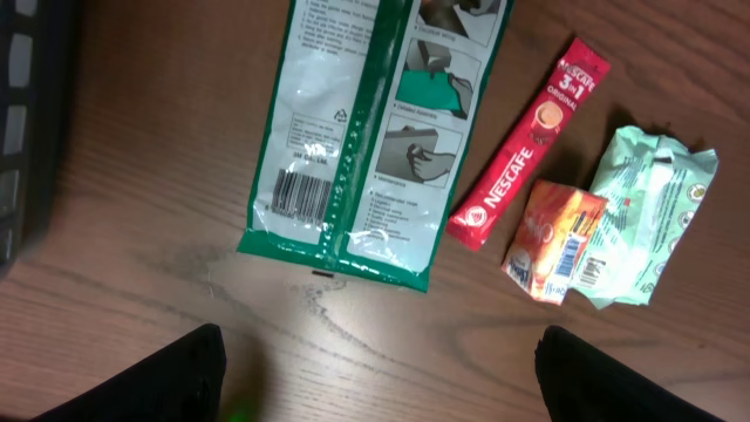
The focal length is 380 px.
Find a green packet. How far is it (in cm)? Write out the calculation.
Location: (654, 177)
Opposite edges: (594, 303), (671, 138)
Size in the image = √((671 − 594)² + (303 − 138)²) = 182 px
True size ≈ 12.9 cm
Depth = focal length × true size ÷ size in the image = 380 × 12.9 ÷ 182 = 26.9 cm
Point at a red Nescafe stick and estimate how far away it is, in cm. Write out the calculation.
Location: (581, 69)
Opposite edges: (458, 238), (594, 51)
Size in the image = √((594 − 458)² + (238 − 51)²) = 231 px
True size ≈ 15.5 cm
Depth = focal length × true size ÷ size in the image = 380 × 15.5 ÷ 231 = 25.5 cm
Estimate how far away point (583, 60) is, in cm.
25.1
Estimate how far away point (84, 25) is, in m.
0.24
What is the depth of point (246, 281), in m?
0.28
